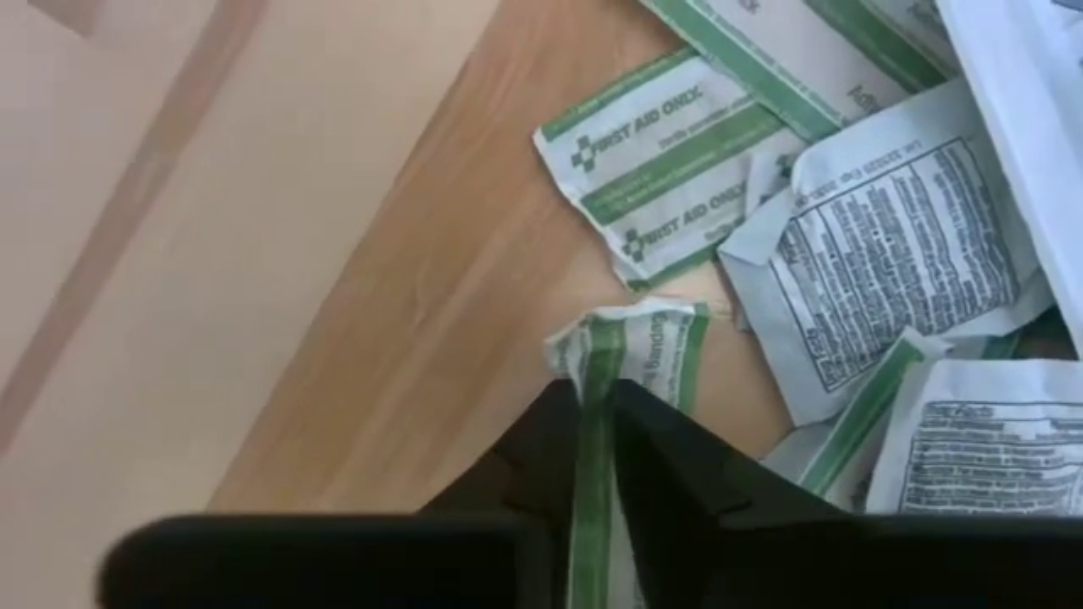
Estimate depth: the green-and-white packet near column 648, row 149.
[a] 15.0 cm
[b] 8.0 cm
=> b
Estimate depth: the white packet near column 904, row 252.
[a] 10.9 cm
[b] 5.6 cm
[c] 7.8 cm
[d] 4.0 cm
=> c
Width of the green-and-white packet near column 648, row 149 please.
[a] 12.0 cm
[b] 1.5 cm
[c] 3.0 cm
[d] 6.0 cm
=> c
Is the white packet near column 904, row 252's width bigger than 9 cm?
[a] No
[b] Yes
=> a
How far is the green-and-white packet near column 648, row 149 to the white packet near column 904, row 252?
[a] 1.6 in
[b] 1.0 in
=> a
